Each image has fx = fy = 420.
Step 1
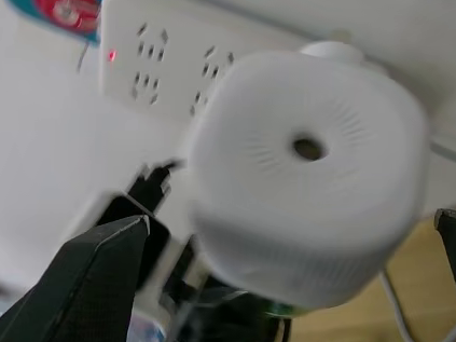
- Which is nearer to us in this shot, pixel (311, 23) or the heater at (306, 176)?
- The heater at (306, 176)
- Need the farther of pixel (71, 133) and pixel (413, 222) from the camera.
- Pixel (71, 133)
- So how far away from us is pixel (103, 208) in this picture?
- Around 21.4 cm
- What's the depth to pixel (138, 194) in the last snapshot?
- Around 23.4 cm
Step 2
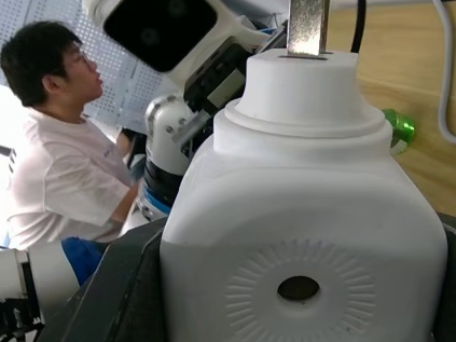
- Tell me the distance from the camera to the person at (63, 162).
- Around 101.2 cm
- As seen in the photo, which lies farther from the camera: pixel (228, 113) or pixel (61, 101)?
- Pixel (61, 101)
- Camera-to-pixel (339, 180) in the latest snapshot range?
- Around 7.3 cm
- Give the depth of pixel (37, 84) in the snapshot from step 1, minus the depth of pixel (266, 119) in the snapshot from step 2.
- 25.8 cm
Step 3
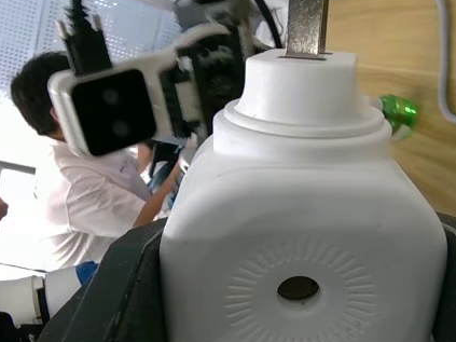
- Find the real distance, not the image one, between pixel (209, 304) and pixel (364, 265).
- Around 3.1 cm
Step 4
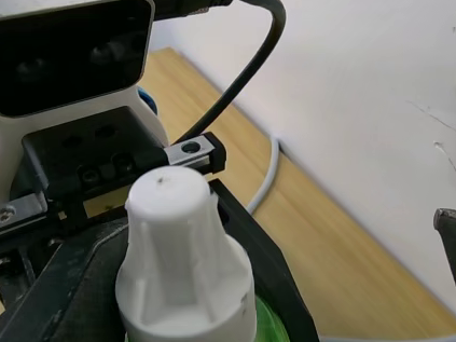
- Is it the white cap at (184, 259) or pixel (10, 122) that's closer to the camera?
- The white cap at (184, 259)
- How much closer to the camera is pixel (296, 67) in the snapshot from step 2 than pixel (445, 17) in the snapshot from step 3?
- 32.8 cm
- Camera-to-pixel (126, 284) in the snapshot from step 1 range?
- Around 8.7 cm
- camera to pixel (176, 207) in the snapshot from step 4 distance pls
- Around 6.9 cm
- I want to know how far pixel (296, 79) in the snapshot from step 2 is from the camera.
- Around 7.5 cm
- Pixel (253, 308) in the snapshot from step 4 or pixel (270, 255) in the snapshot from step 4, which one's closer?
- Pixel (253, 308) in the snapshot from step 4
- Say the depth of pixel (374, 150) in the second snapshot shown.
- Around 7.8 cm
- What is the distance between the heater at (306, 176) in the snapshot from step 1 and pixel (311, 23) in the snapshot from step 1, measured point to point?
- Around 18.0 cm
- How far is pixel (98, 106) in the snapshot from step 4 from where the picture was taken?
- Around 13.4 cm
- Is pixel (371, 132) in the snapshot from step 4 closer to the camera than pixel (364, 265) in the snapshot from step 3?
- No
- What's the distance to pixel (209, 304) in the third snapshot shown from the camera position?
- Around 8.2 cm
